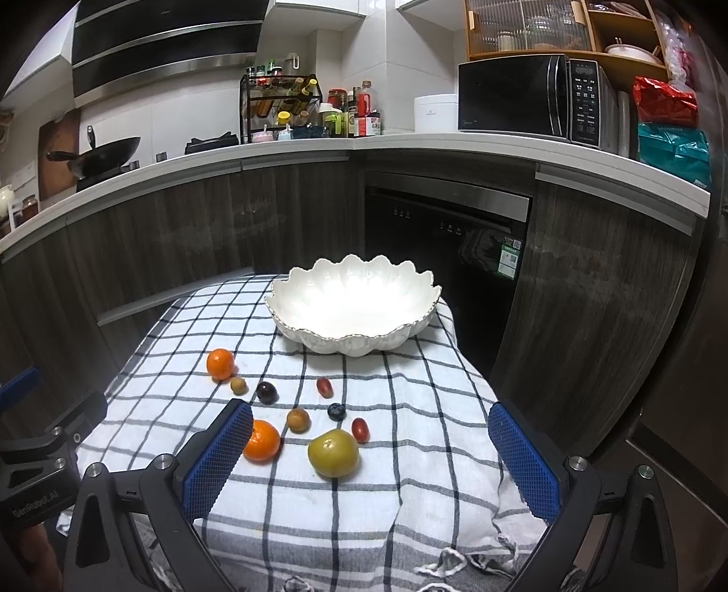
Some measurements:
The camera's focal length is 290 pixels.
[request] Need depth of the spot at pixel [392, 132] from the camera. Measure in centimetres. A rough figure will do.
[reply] I'd estimate 99 centimetres.
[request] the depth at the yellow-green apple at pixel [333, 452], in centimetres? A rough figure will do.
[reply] About 23 centimetres.
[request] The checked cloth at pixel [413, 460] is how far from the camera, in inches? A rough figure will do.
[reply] Roughly 10 inches.
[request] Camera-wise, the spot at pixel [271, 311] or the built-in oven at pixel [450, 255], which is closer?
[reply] Looks like the spot at pixel [271, 311].
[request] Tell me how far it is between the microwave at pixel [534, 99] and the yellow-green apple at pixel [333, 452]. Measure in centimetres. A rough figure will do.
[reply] It's about 79 centimetres.
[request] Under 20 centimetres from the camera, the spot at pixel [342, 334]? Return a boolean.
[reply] False
